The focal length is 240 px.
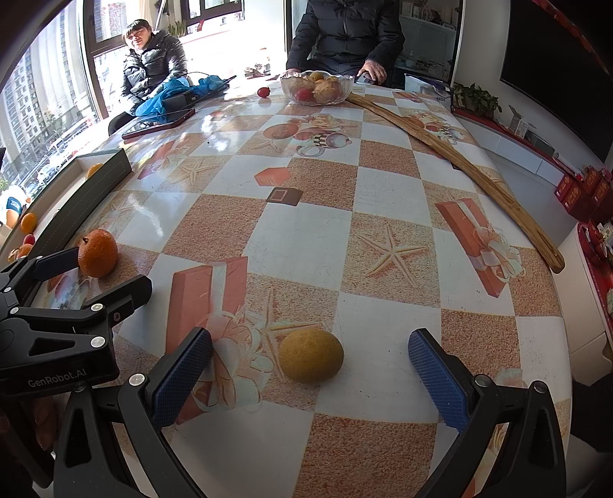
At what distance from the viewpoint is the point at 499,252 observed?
0.14 m

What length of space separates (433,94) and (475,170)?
1.47m

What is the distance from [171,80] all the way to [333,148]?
1.441 ft

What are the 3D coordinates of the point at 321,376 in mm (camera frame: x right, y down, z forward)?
(5, 47, 90)

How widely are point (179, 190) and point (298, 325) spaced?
166 mm

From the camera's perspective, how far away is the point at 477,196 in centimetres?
18.4

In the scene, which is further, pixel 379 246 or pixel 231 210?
pixel 231 210

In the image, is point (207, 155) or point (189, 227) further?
point (207, 155)

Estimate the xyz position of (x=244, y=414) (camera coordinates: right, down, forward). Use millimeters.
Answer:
(-30, 70, 90)

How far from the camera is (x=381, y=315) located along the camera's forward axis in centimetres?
12.1

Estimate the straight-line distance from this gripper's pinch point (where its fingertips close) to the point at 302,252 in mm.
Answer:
46

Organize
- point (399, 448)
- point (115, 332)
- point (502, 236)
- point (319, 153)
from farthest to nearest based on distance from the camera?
1. point (319, 153)
2. point (502, 236)
3. point (115, 332)
4. point (399, 448)

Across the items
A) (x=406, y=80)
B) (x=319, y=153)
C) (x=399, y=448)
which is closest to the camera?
(x=399, y=448)

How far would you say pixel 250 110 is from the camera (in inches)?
12.38

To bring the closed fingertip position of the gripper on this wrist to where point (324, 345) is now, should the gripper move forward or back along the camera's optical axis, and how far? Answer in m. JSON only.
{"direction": "back", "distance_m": 0.037}

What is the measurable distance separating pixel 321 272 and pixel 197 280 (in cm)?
7.5

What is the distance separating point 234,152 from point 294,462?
26.5 centimetres

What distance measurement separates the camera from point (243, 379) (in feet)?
0.33

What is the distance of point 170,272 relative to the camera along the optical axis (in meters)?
0.14

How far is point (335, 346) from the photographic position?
0.09 meters

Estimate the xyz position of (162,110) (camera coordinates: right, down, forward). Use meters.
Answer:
(-0.303, -0.313, 0.342)

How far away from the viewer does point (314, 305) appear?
0.12 meters

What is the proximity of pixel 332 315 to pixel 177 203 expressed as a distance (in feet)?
0.52

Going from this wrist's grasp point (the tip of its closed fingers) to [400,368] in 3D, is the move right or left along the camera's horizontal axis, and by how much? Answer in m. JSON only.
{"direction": "right", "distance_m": 0.044}

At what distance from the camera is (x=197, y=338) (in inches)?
3.75

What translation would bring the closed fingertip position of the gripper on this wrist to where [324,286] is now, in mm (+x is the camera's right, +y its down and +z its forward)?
(8, -23, 2)

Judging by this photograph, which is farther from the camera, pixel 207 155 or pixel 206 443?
pixel 207 155
